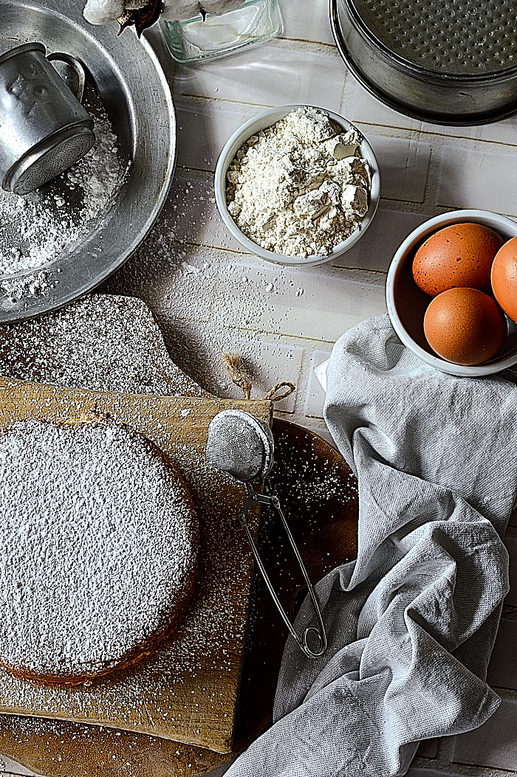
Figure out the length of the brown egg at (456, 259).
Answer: I'd guess 5.5 cm.
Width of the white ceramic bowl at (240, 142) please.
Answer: It measures about 9.9 cm.
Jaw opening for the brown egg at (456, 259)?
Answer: Probably around 3.6 cm.
